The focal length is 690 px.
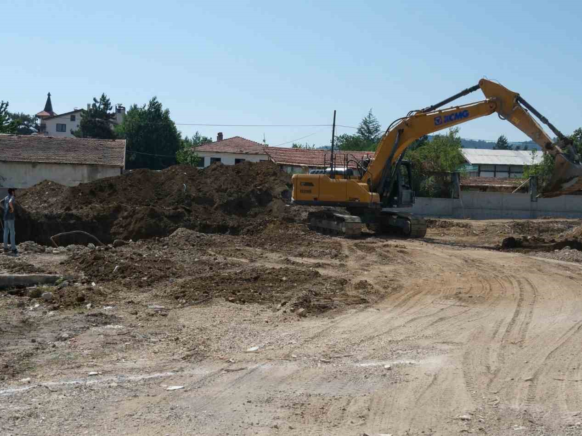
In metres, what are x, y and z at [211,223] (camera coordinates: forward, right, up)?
(23.89, -2.74, -0.18)

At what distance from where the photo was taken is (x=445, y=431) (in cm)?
548

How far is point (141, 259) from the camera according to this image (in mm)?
14012

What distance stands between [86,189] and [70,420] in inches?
881

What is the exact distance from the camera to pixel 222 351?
794 cm

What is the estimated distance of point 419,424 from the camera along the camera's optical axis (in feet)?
18.5

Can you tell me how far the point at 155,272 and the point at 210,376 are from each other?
613 cm

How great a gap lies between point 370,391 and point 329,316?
11.7 feet

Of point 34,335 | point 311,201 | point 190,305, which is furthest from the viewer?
point 311,201

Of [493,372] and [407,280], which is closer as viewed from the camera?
[493,372]

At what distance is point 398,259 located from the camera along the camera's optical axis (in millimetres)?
16845

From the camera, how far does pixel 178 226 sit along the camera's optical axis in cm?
2349

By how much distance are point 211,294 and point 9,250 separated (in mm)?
6474

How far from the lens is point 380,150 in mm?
21659

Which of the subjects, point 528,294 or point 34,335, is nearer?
point 34,335

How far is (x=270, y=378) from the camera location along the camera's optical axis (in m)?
6.88

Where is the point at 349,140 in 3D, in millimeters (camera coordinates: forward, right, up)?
(77856, 6588, 8794)

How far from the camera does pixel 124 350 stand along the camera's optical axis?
314 inches

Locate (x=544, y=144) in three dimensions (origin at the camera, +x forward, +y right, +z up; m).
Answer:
(19.17, 7.04, 2.03)

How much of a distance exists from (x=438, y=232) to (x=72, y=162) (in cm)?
2201

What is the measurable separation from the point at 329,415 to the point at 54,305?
5.86 metres

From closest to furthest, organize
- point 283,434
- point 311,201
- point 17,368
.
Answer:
point 283,434, point 17,368, point 311,201

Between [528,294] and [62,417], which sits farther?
[528,294]
